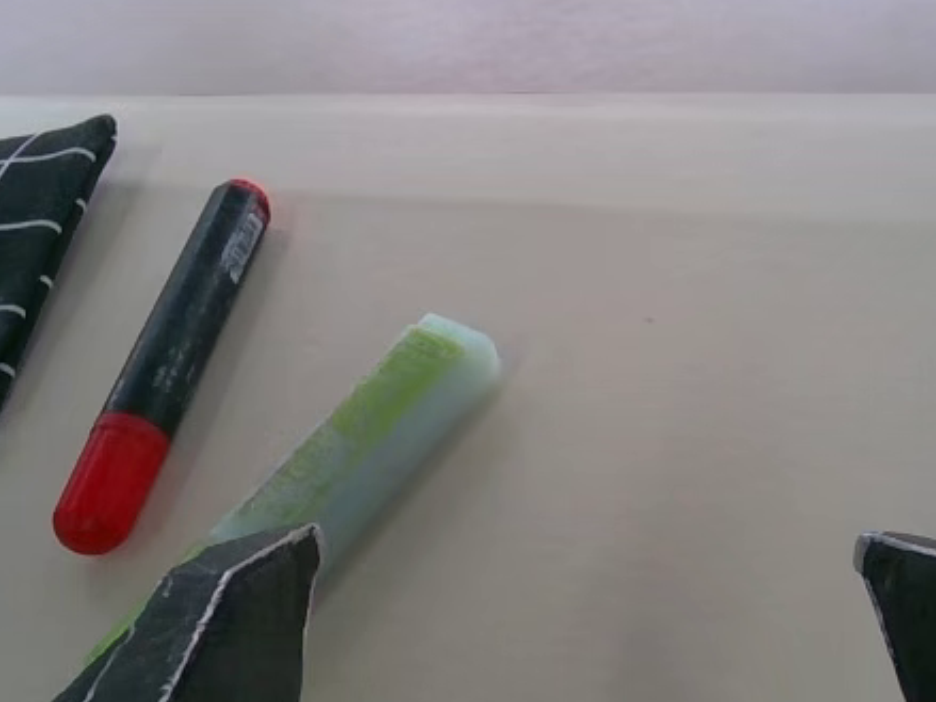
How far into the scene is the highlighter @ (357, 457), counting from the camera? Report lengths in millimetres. Roughly 186 mm
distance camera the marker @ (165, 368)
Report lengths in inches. Roughly 8.4 in
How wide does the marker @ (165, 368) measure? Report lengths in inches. Roughly 0.7 in
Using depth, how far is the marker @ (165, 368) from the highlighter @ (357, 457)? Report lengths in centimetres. Roughly 6.5 cm
